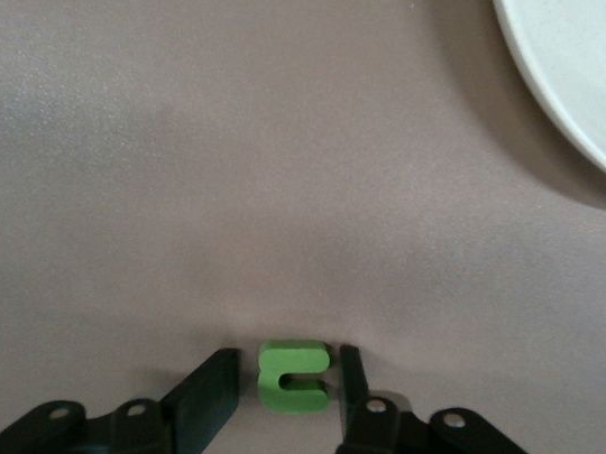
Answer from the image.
### Please tell me the depth of the surface at (324, 307) as seen from the camera. Roughly is fine.
152 millimetres

### Please tell me the depth of the surface at (524, 221) as seen from the camera. Roughly is fine.
154 millimetres

### Please tell me the depth of the surface at (53, 369) as seen from the camera. Roughly is fine.
147 millimetres

